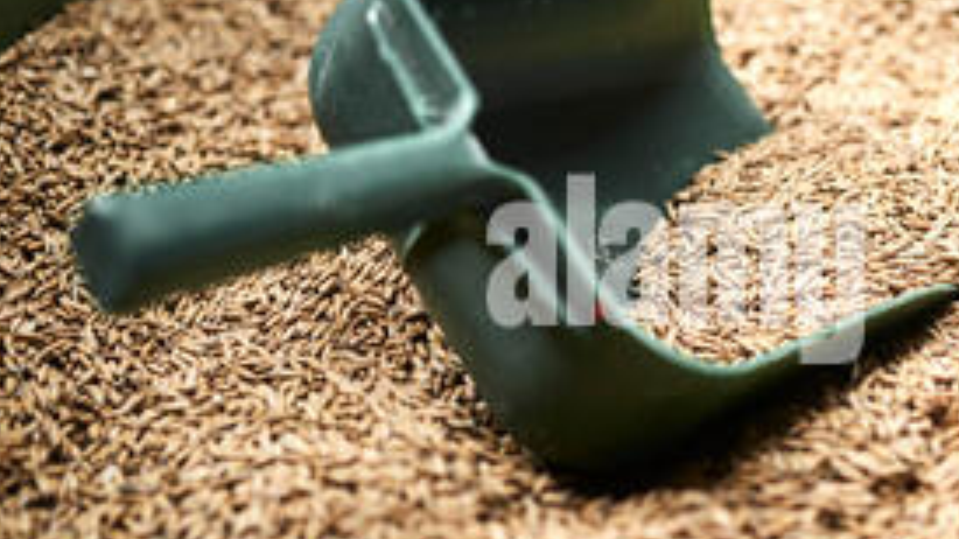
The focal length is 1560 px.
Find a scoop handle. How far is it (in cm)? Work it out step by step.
Location: (271, 215)
Endpoints: (78, 260), (488, 162)
Apparent size = sqrt((488 - 78)^2 + (260 - 162)^2) = 422 px
True size: about 11.5 cm
Depth = focal length * true size / apparent size = 1560 * 11.5 / 422 = 42.5 cm
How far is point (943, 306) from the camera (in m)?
0.561
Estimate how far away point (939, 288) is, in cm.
55.5
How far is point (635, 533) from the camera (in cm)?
48.7
